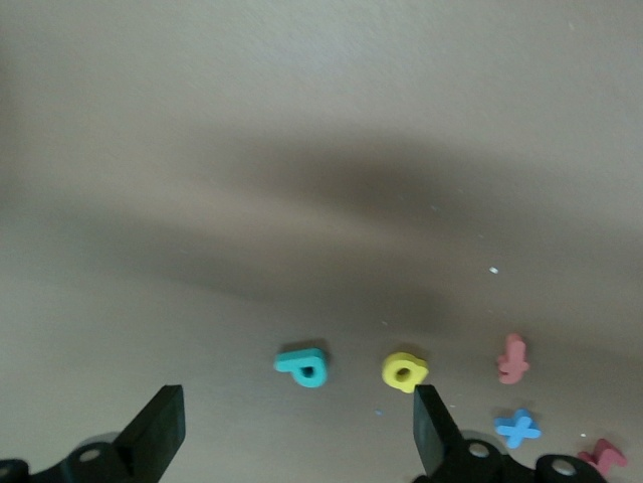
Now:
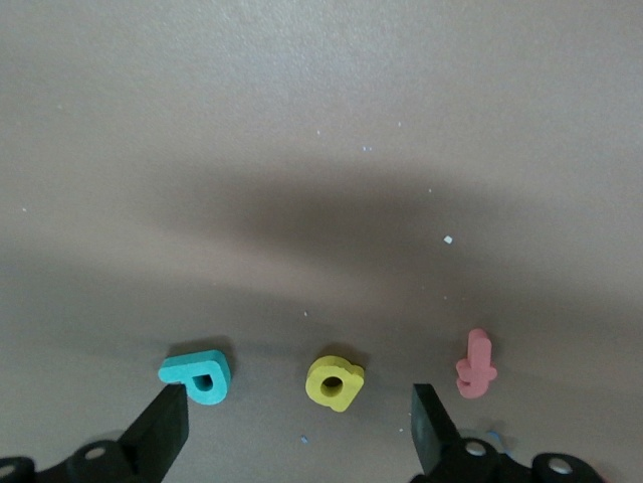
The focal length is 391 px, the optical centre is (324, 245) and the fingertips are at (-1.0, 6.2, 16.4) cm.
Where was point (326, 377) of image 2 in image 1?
[398, 368]
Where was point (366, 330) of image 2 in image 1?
[428, 334]
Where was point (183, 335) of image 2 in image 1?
[290, 337]
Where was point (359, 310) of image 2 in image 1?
[424, 320]
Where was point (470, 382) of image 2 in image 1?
[508, 372]
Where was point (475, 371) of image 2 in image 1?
[512, 364]
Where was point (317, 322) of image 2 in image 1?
[391, 329]
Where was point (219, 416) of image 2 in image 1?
[319, 395]
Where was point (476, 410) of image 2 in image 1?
[512, 392]
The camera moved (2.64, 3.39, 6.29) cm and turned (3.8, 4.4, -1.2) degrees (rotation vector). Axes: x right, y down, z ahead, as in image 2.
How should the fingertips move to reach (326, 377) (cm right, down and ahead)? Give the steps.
In image 1: (398, 368)
Lens distortion: small
Corrected for the turn = (398, 368) rotated by (-3.8, -4.4, 1.2) degrees = (366, 397)
Disparity in x = 366 - 326 = 40 px
Pixels from centre = 366 - 324 = 42 px
Depth = (focal length · move right - pixels from centre · move ahead) / disparity = (391 · 2.64 - 42 · 6.29) / 40 = (1032.24 - 264.18) / 40 = 768.06 / 40 = 19.2 cm
Right of the camera = (x - centre x) · depth / focal length = (326 - 324) · 19.2 / 391 = 0.1 cm
Down from the camera = (y - centre y) · depth / focal length = (377 - 245) · 19.2 / 391 = 6.5 cm
Offset = (right, down, depth) - fingertips = (0.1, 6.5, 19.2) - (-1.0, 6.2, 16.4) = (1.1, 0.3, 2.8) cm
Between the fingers? no
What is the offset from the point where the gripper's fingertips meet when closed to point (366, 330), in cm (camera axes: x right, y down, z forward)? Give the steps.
In image 1: (428, 334)
Lens distortion: small
Corrected for the turn = (428, 334) rotated by (-3.8, -4.4, 1.2) degrees = (396, 362)
Disparity in y = 362 - 330 = 32 px
Pixels from centre = 362 - 245 = 117 px
Depth = (focal length · move down - pixels from centre · move ahead) / disparity = (391 · 3.39 - 117 · 6.29) / 32 = (1325.49 - 735.93) / 32 = 589.56 / 32 = 18.4 cm
Right of the camera = (x - centre x) · depth / focal length = (366 - 324) · 18.4 / 391 = 2.0 cm
Down from the camera = (y - centre y) · depth / focal length = (330 - 245) · 18.4 / 391 = 4.0 cm
Offset = (right, down, depth) - fingertips = (2.0, 4.0, 18.4) - (-1.0, 6.2, 16.4) = (3.0, -2.2, 2.0) cm
Between the fingers? no
